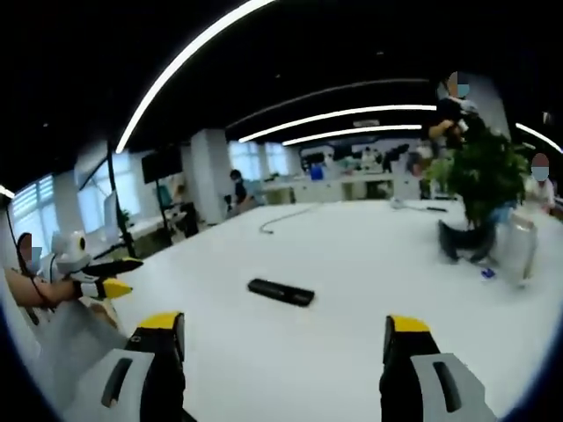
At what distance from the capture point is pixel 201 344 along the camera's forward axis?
240mm

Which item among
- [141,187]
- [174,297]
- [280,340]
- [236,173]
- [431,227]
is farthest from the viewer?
[141,187]

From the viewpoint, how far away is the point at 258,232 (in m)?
0.794

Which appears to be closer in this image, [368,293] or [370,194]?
[368,293]

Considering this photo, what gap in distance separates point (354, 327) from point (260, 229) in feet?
2.128

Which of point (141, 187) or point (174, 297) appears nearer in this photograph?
point (174, 297)

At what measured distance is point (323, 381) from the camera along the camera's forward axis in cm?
16.2

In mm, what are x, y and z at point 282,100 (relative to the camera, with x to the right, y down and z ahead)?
(11, -2591, 3216)

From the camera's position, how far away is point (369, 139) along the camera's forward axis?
468.3cm

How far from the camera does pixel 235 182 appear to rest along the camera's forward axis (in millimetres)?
2976

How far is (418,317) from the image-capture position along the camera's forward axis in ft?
0.682

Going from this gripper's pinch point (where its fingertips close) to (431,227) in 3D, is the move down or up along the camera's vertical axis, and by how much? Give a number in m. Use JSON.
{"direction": "up", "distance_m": 0.052}

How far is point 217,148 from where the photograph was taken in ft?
12.495

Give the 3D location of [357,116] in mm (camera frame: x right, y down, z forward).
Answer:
(2224, -3249, 4498)

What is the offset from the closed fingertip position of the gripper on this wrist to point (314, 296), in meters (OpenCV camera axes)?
(0.049, 0.077, 0.203)

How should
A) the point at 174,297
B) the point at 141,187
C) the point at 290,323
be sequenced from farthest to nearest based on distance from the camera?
the point at 141,187 > the point at 174,297 > the point at 290,323

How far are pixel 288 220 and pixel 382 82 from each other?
139.36 inches

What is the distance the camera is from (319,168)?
3349 mm

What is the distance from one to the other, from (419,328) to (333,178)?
3.397m

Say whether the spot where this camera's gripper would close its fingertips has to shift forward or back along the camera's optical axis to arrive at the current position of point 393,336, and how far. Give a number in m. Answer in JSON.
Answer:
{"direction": "back", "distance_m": 0.060}

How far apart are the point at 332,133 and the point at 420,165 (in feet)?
12.129

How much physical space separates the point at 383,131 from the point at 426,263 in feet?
18.551

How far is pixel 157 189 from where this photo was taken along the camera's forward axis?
5.146 feet

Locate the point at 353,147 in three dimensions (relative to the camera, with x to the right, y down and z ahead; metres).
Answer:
(2.132, -2.380, 4.973)

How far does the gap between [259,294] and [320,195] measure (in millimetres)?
2510

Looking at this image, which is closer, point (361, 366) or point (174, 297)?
point (361, 366)

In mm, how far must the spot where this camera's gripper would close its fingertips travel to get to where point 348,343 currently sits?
158
